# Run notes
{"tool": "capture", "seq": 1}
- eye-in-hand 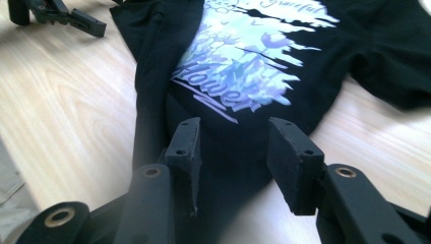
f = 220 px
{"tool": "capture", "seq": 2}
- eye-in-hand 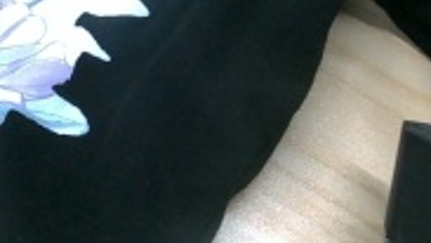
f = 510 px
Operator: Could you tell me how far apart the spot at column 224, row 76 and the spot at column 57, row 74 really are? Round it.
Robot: About 4 centimetres.
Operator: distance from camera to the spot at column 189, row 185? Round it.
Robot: About 10 centimetres.
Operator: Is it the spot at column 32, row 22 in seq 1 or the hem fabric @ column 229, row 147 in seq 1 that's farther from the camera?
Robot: The spot at column 32, row 22 in seq 1.
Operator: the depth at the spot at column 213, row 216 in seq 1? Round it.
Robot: About 15 centimetres.
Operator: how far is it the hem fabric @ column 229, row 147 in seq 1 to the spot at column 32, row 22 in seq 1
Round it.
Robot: About 37 centimetres.
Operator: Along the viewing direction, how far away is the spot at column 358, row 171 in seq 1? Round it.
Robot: About 7 centimetres.
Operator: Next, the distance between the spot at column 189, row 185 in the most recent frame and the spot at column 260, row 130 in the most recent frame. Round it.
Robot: About 2 centimetres.
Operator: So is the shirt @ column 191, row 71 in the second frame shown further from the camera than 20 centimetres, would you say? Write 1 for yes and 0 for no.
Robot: 0
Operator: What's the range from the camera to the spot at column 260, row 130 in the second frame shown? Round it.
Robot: About 11 centimetres.
